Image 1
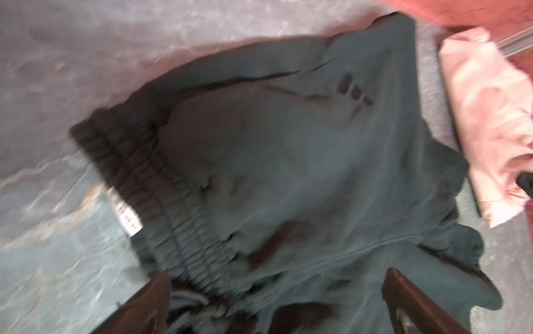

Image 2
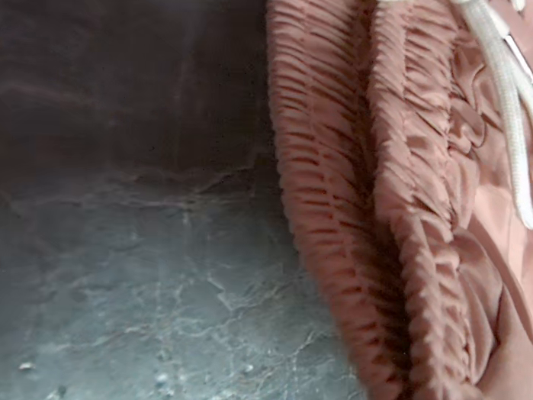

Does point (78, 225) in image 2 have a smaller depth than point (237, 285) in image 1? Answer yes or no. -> Yes
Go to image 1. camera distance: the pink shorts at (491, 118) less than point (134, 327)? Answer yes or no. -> No
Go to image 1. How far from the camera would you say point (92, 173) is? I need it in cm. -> 17.2 cm
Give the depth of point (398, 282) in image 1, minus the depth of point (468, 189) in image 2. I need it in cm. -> -6.9 cm
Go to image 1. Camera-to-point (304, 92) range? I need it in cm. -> 23.2 cm
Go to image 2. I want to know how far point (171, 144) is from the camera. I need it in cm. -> 14.1 cm
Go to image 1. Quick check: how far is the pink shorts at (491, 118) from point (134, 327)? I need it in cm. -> 60.5 cm
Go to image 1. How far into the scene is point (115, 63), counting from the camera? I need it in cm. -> 18.5 cm
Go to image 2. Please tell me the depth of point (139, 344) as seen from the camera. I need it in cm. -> 14.6 cm
